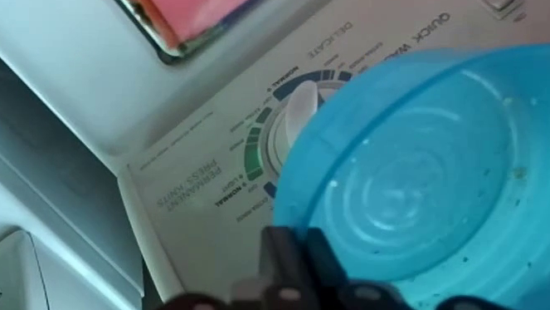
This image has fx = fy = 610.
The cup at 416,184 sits 210 mm from the camera.
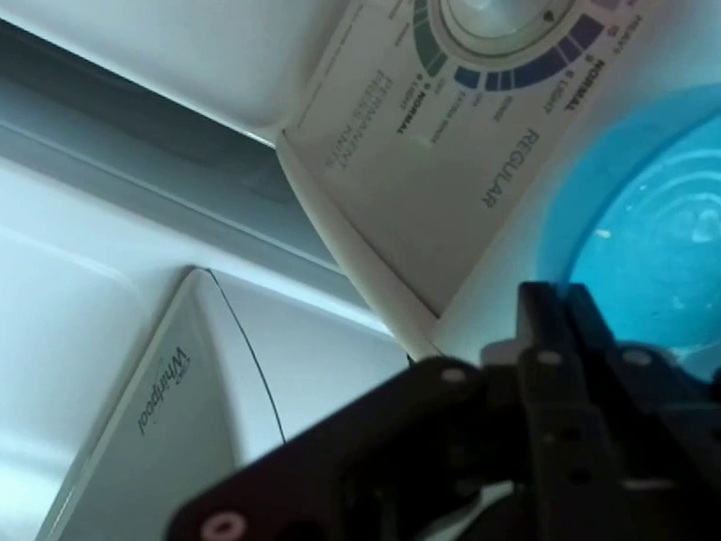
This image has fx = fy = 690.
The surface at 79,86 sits 421 mm from the camera.
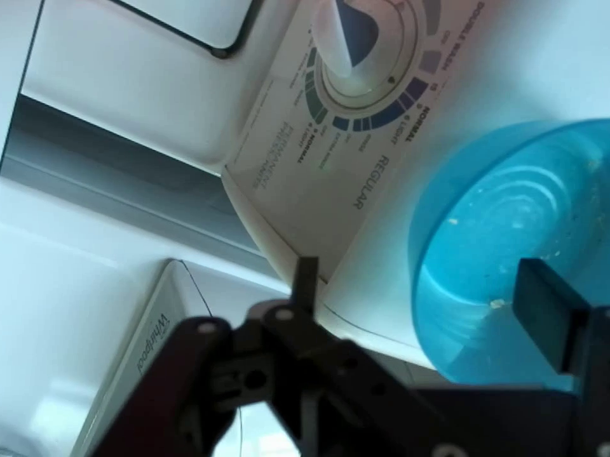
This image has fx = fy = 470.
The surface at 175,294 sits 379 mm from the camera.
